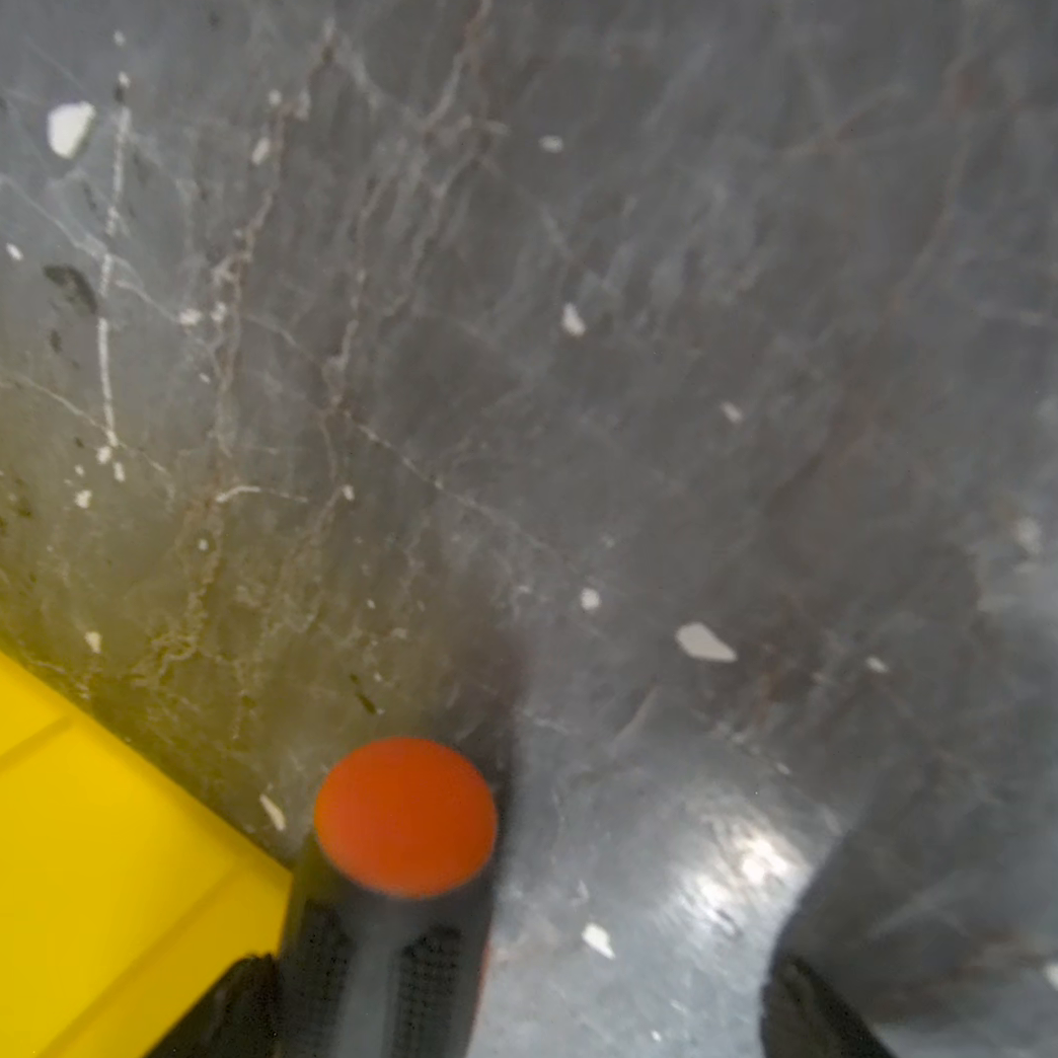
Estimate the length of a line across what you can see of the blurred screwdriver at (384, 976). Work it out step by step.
Physical span ≈ 2.5 cm
Edges: (278, 961), (480, 991)
Span in pixels = √((480 − 278)² + (991 − 961)²) = 204 px
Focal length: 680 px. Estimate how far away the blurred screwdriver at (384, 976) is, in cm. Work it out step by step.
Depth = focal length × physical span / span in pixels = 680 × 2.5 / 204 = 8.3 cm
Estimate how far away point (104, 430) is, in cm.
10.7
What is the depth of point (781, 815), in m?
0.085
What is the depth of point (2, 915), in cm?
9.7
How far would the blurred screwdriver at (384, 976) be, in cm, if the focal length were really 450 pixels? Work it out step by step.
Depth = focal length × physical span / span in pixels = 450 × 2.5 / 204 = 5.5 cm
